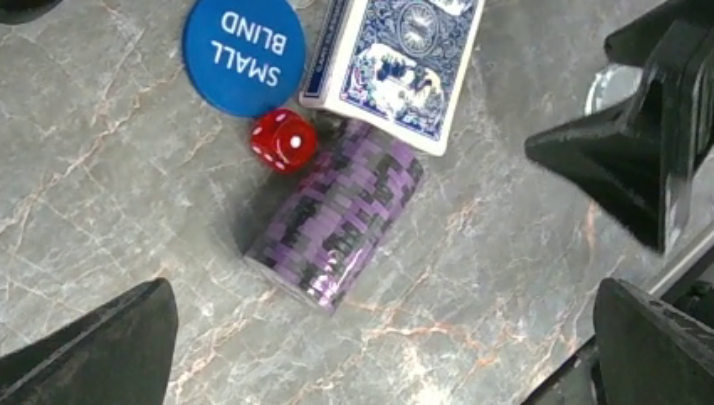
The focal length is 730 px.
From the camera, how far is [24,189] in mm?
231

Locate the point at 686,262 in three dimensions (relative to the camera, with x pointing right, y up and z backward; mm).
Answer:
(227, -42, -489)

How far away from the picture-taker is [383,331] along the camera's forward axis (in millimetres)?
329

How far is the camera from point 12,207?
230 mm

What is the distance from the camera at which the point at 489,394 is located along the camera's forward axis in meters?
0.380

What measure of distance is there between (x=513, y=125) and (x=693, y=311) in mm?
206

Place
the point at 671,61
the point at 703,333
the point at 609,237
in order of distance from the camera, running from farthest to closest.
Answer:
the point at 609,237
the point at 671,61
the point at 703,333

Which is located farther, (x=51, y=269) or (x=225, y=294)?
(x=225, y=294)

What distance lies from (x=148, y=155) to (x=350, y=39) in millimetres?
85

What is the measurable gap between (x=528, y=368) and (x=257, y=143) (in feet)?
0.705

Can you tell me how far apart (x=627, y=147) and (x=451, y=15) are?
91 millimetres

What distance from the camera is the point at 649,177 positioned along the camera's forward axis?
276mm

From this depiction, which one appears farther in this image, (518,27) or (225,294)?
(518,27)

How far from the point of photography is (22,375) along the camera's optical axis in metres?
0.095

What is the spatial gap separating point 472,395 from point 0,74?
0.263 m

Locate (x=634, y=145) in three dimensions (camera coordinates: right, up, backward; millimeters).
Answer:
(106, 22, -271)

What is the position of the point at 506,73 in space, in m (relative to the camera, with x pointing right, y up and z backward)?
(0.074, 0.064, -0.356)

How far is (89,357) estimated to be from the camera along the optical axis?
4.25 inches

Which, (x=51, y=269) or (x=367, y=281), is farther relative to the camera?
(x=367, y=281)

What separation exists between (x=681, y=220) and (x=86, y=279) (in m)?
0.216

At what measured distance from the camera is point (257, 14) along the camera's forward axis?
10.50 inches

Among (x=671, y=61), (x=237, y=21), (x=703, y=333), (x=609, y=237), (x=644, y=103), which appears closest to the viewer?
(x=703, y=333)

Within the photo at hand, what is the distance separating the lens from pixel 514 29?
0.355 meters
